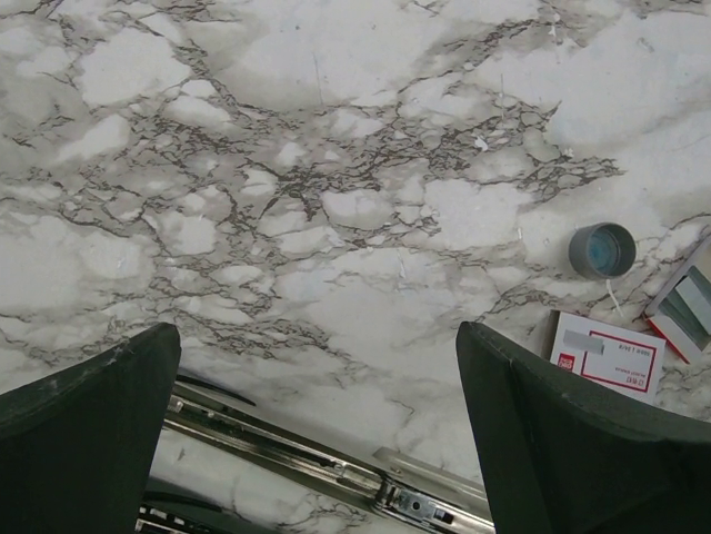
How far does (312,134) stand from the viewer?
271 mm

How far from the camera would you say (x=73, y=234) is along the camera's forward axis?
250 mm

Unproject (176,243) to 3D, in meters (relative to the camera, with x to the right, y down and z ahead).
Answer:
(-0.097, -0.013, 0.257)

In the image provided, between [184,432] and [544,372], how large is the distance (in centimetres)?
18.6

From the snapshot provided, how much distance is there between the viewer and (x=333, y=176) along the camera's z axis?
27.1cm

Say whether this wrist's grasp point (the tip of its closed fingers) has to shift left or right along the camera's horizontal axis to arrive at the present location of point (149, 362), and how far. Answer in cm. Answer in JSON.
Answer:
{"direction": "left", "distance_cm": 4.2}

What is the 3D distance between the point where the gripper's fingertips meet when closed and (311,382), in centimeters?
12.2

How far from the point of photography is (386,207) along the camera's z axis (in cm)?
27.5

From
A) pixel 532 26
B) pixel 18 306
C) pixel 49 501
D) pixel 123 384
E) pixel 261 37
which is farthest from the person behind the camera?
pixel 532 26

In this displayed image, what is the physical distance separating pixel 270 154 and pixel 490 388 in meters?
0.192

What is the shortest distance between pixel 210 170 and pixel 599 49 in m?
0.247

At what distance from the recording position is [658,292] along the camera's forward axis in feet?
0.972

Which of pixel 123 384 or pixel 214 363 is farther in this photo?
pixel 214 363

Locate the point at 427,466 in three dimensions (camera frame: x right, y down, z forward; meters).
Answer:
(0.040, 0.112, 0.269)

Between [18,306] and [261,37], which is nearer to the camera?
[18,306]

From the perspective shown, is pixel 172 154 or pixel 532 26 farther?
pixel 532 26

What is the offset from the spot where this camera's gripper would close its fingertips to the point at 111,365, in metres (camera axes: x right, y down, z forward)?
(-0.042, 0.001, -0.046)

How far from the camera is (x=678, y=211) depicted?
0.301m

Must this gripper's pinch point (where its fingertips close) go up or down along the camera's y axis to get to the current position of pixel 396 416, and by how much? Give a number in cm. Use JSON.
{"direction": "down", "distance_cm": 6.3}

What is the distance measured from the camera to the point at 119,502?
0.105 m

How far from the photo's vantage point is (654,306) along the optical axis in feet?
0.948

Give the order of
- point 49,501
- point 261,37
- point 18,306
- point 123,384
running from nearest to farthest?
point 49,501 → point 123,384 → point 18,306 → point 261,37

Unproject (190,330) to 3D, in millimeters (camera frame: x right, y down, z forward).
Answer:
(-89, 34, 255)

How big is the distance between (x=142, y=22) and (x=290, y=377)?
0.693ft

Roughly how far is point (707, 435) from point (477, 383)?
0.235 ft

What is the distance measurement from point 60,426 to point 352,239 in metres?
0.200

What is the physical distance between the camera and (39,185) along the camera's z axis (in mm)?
248
